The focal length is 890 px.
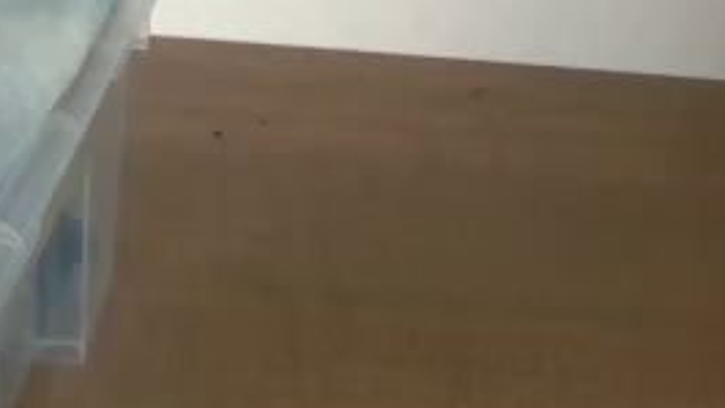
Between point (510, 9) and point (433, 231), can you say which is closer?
point (433, 231)

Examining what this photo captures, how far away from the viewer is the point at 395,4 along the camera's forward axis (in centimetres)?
60.9

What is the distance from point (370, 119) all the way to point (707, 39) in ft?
0.829

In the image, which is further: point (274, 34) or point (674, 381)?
point (274, 34)

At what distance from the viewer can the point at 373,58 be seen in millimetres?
621

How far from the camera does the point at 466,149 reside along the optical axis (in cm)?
52.4

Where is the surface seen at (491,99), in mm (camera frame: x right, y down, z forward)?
(81, -68, 585)

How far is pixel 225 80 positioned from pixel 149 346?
0.251m

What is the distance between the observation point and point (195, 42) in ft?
2.004

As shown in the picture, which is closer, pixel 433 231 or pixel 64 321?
pixel 64 321

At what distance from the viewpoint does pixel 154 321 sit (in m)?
0.368

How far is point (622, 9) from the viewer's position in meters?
0.619

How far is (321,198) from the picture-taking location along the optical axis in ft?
1.521

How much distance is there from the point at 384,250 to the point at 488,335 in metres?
0.067

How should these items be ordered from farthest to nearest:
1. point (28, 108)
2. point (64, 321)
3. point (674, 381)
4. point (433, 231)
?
point (433, 231) → point (674, 381) → point (64, 321) → point (28, 108)

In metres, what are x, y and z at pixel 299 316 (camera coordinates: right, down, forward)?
(-0.028, 0.048, 0.384)

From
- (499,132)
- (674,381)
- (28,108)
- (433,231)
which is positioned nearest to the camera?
(28,108)

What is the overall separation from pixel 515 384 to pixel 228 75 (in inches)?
11.57

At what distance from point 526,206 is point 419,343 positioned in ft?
0.427

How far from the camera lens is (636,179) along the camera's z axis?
52.0 centimetres

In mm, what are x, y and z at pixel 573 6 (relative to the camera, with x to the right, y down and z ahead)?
(140, -134, 616)

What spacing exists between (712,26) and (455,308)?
1.121 ft

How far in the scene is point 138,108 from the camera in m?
0.520
